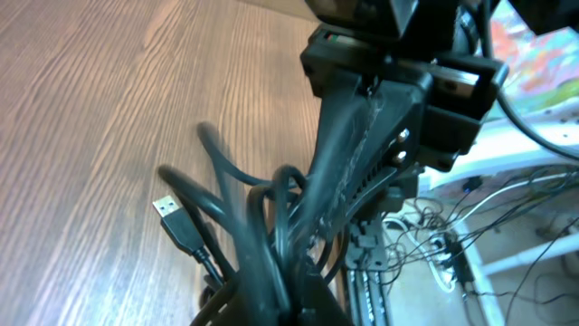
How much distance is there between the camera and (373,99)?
14.1cm

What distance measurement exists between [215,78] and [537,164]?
0.519 m

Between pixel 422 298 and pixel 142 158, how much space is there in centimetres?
134.8

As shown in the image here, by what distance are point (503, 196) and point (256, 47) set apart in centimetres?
124.9

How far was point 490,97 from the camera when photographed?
135 mm

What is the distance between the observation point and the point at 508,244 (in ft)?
5.261

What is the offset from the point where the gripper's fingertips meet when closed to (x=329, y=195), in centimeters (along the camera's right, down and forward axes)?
(1.9, -1.9, 3.9)

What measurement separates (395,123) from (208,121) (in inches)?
16.67

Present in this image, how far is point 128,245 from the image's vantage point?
369 mm

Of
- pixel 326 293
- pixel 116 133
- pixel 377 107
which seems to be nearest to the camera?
pixel 326 293

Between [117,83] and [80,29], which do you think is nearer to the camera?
[117,83]

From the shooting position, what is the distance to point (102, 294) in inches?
13.16

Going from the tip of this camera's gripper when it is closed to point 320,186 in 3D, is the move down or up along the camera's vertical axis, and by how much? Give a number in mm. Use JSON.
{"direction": "up", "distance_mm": 23}

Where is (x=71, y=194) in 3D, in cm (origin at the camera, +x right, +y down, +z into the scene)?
(-28.7, 4.0, 38.2)

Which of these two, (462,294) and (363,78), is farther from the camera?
(462,294)

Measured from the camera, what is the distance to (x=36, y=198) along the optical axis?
36.8cm

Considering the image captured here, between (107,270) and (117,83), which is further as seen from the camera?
(117,83)

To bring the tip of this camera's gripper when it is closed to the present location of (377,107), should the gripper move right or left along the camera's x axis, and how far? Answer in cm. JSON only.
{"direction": "right", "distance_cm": 4.2}

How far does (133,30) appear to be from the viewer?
57.6 cm

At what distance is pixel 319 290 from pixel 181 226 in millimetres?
127

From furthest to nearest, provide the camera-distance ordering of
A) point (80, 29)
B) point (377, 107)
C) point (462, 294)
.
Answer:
point (462, 294)
point (80, 29)
point (377, 107)

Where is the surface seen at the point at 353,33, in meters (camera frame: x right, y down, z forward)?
(0.033, -0.069, 0.155)

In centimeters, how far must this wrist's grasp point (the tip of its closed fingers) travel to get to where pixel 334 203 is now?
4.8

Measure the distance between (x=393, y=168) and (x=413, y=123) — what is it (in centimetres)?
3.4

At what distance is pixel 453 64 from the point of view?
14.0 centimetres

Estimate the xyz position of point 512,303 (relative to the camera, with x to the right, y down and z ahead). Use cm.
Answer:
(106.2, 67.1, 139.2)

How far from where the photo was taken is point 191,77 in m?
0.554
